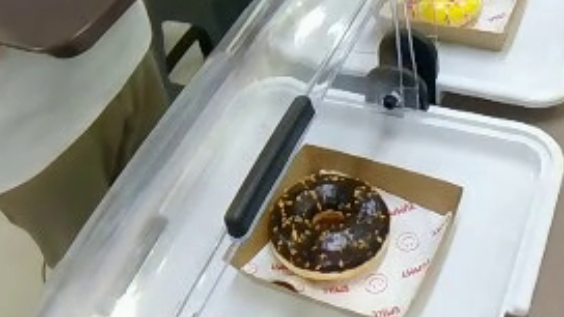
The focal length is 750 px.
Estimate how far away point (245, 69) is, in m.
0.47
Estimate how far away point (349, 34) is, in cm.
48.5
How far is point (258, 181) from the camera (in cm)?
37.7
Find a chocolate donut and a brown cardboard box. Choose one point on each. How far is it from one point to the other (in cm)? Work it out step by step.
Chocolate donut: at (330, 222), depth ≈ 56.3 cm
Brown cardboard box: at (426, 191), depth ≈ 59.3 cm
Difference in the image plane ≈ 7.6 cm
Depth difference = 59.3 − 56.3 = 3.0 cm
Distance = √(difference in the image plane² + depth difference²) = √(7.6² + 3.0²) = 8.2 cm
